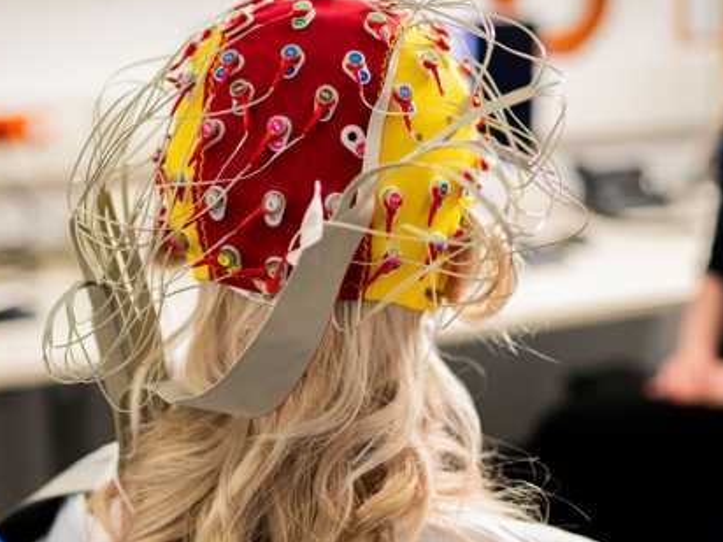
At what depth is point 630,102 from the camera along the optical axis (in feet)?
9.65

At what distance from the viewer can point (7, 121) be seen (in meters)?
2.46

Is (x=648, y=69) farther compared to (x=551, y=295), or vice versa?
(x=648, y=69)

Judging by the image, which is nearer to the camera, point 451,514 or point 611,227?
point 451,514

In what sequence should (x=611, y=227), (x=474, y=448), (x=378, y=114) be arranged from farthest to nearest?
1. (x=611, y=227)
2. (x=474, y=448)
3. (x=378, y=114)

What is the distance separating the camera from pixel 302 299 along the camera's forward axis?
762 mm

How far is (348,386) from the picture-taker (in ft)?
2.82

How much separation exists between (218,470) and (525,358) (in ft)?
7.38

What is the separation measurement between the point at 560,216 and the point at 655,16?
0.54 meters

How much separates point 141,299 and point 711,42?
2.45 metres

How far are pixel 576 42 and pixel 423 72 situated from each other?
83.4 inches

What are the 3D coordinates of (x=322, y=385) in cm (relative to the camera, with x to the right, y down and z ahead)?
(-3, 8, 87)

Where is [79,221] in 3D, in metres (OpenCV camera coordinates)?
(-0.19, -0.03, 0.88)

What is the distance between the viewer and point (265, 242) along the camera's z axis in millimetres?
839

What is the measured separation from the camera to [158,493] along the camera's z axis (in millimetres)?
888

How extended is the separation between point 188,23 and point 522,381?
1.20 metres

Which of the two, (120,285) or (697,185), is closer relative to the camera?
(120,285)

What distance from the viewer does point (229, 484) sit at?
86 cm

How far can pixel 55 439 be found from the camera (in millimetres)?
2520

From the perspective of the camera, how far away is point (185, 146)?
2.84 feet

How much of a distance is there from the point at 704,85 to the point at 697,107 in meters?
0.06

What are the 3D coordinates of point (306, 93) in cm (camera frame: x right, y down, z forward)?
(-4, -12, 83)

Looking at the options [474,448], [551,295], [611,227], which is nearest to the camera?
[474,448]
